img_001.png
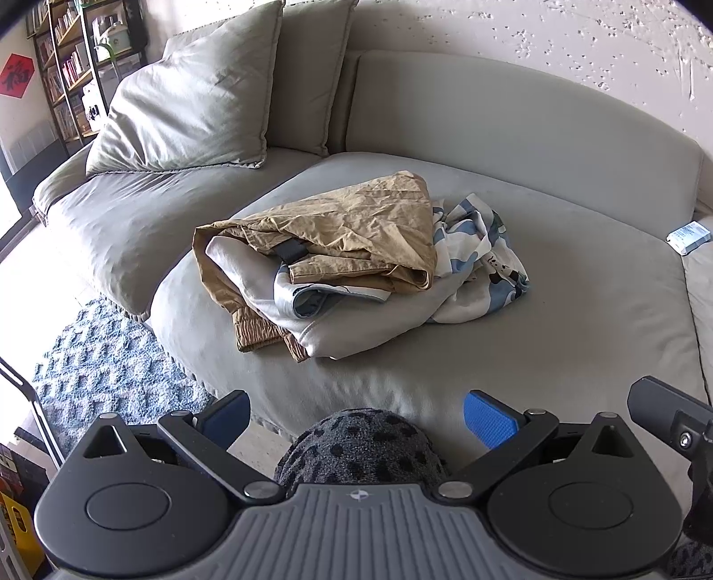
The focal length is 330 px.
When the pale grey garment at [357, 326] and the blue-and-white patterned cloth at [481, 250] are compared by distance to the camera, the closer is the pale grey garment.
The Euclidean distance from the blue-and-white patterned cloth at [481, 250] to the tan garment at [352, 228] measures 14.9 centimeters.
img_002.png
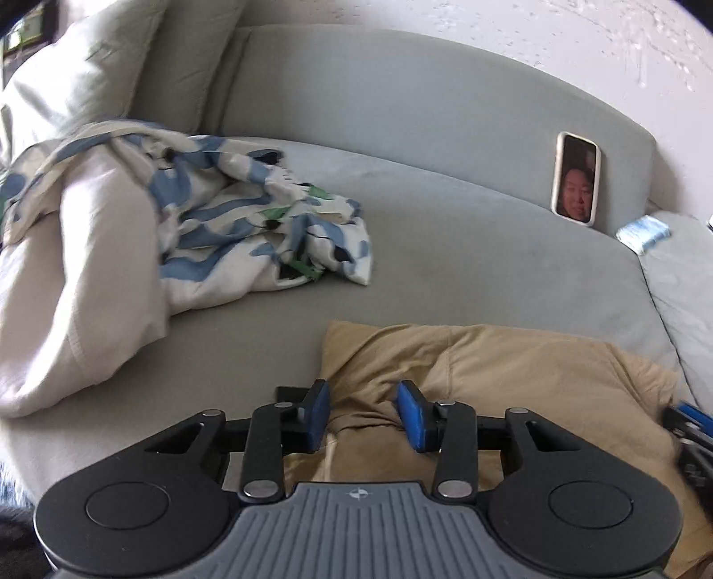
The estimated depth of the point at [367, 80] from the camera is 48.7 centimeters.
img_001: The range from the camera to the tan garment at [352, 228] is 32.3 centimeters.
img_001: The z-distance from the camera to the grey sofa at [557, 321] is 34.4 centimeters.
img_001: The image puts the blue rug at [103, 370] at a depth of 73.4 centimeters.
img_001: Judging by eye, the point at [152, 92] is 69.2 centimeters from the camera.
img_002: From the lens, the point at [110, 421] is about 12.4 centimeters away.
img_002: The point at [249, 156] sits 29.2 centimeters from the camera.
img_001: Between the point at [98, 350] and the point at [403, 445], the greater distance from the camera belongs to the point at [98, 350].
